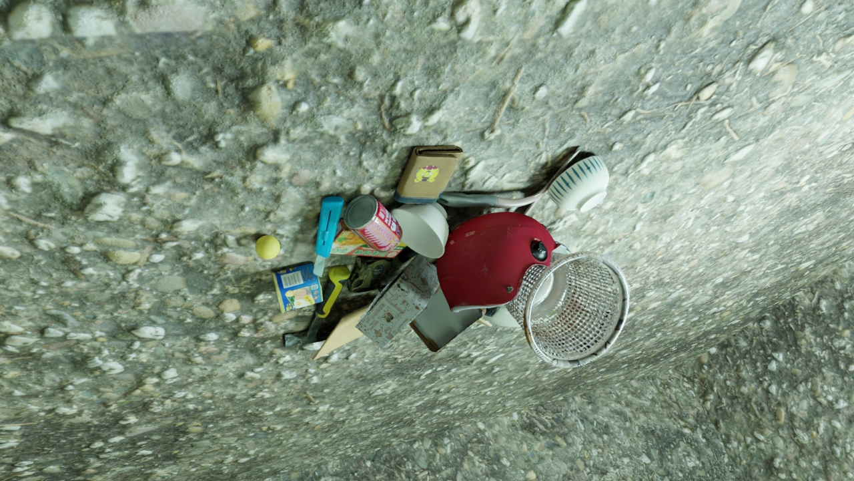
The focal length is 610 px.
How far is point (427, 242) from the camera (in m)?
1.19
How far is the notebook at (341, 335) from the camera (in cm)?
141.6
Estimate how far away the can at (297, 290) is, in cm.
117.3
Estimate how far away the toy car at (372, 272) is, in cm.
124.0
